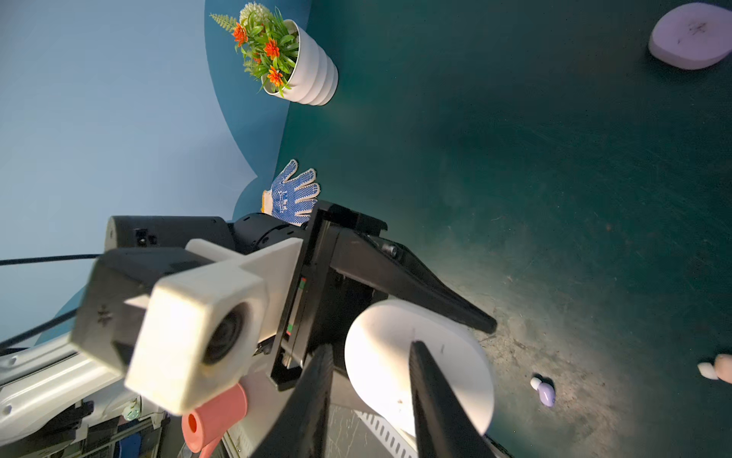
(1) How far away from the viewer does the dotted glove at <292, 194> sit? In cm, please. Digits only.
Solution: 61.8
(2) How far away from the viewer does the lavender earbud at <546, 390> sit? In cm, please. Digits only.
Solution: 29.3
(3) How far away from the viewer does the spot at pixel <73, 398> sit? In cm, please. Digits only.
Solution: 21.8
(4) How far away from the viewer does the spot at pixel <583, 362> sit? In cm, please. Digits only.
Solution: 28.4
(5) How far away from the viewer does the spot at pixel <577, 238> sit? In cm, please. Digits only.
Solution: 29.3
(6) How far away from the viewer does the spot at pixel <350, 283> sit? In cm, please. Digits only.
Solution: 14.7
